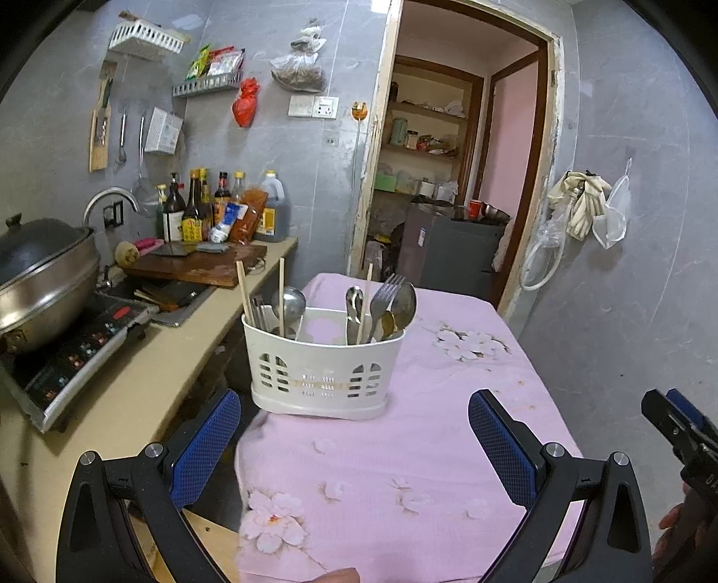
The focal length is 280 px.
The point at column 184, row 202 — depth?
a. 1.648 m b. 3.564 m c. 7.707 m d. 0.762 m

d

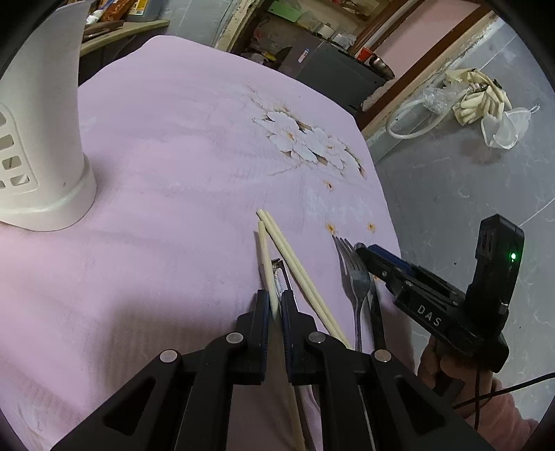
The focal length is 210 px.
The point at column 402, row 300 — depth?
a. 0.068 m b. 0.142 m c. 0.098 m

b

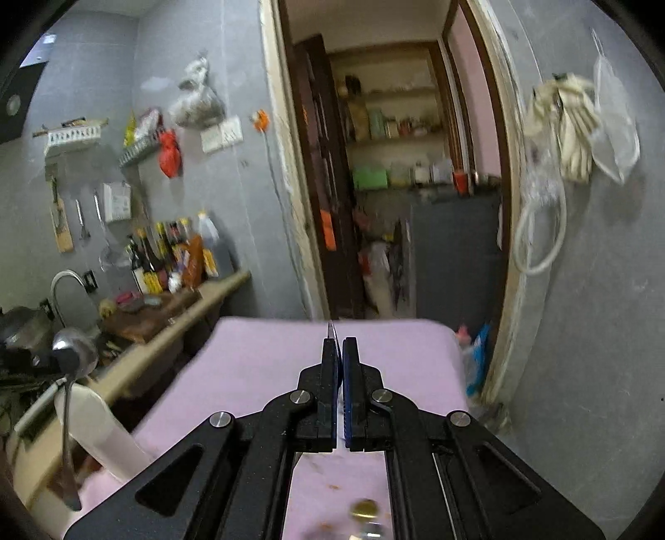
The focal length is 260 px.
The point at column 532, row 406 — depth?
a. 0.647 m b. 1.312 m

a

